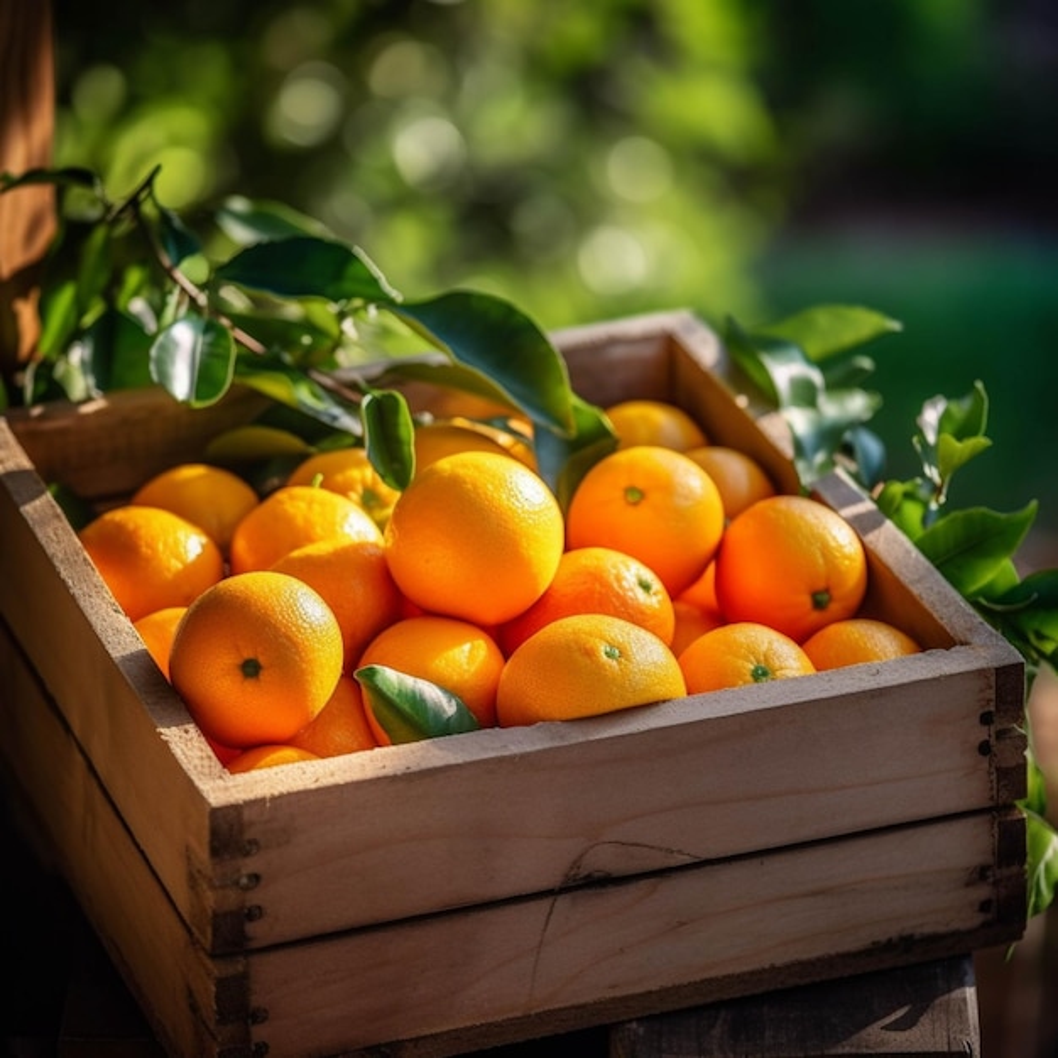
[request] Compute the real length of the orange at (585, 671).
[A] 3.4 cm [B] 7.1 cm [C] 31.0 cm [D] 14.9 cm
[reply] B
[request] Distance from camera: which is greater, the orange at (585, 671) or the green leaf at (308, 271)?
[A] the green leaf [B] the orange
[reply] A
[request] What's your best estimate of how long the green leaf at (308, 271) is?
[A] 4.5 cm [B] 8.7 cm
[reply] B
